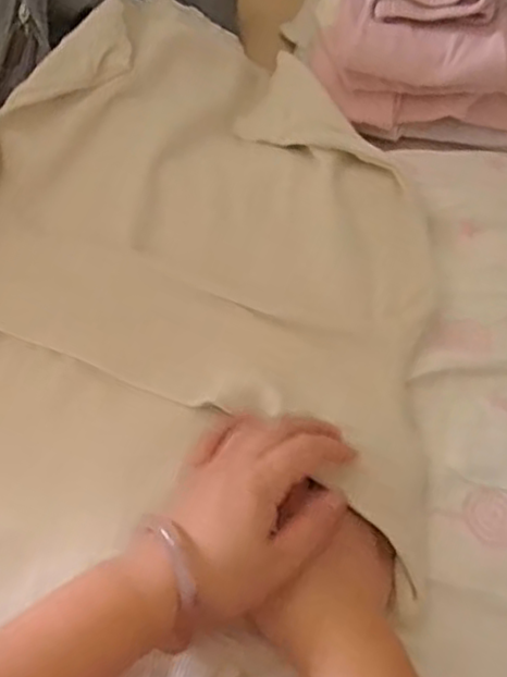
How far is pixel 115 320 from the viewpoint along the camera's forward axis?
0.534 metres

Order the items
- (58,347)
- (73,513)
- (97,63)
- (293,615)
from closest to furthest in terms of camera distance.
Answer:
(293,615), (73,513), (58,347), (97,63)

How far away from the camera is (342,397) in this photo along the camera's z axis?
1.637ft

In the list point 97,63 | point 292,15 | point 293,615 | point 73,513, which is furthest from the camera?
point 292,15

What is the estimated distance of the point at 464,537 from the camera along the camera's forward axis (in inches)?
18.15

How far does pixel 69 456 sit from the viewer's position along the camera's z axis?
0.486 metres

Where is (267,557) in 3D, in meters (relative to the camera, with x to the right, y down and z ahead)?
(0.007, 0.113, 0.398)

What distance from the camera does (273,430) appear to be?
443 millimetres

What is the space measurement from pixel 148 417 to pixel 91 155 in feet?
0.761

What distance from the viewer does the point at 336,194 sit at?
0.587 meters

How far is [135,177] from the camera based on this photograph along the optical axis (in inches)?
23.39

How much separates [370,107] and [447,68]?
7.0 centimetres

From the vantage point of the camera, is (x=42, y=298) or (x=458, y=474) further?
(x=42, y=298)

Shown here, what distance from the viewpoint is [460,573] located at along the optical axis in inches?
17.61

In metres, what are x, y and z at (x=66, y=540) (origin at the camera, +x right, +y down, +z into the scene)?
(-0.108, 0.116, 0.444)

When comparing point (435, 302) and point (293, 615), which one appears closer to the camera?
point (293, 615)

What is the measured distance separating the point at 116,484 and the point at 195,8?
42.7 cm

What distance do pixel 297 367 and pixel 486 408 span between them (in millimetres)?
129

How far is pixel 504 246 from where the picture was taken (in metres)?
0.573

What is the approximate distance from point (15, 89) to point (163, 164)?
0.135 metres

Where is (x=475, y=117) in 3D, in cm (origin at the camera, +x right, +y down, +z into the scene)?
(18.8, -18.7, 63.3)

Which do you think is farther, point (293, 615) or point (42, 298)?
point (42, 298)

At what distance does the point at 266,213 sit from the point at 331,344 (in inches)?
4.98
